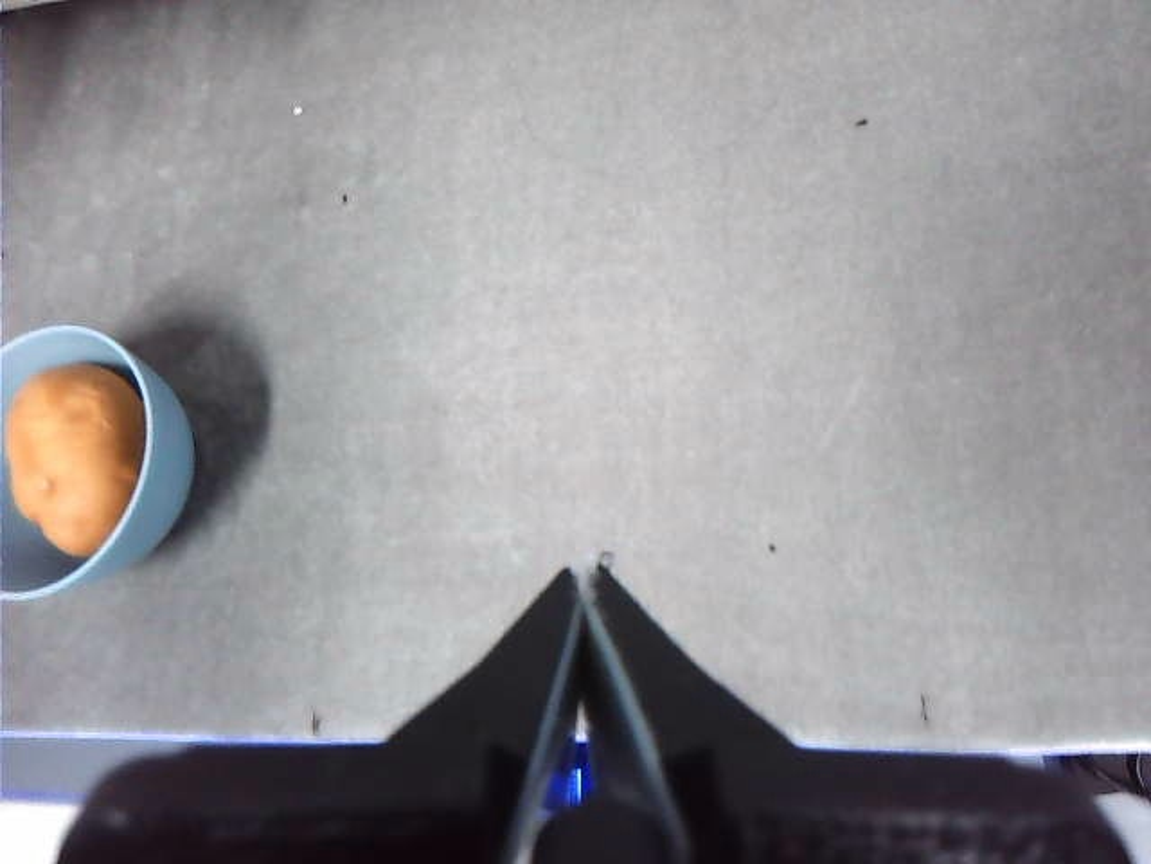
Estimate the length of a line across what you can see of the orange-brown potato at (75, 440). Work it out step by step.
Physical size ≈ 8.4 cm
Endpoints: (75, 366), (75, 555)
Size in the image = 555 − 366 = 189 px
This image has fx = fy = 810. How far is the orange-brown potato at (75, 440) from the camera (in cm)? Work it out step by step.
Distance from the camera = focal length × physical size / size in the image = 810 × 8.4 / 189 = 36.0 cm
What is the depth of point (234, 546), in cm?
38.4
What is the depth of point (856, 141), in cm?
35.0
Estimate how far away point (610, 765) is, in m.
0.100
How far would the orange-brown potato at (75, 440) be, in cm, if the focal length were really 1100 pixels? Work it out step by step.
Distance from the camera = focal length × physical size / size in the image = 1100 × 8.4 / 189 = 48.9 cm
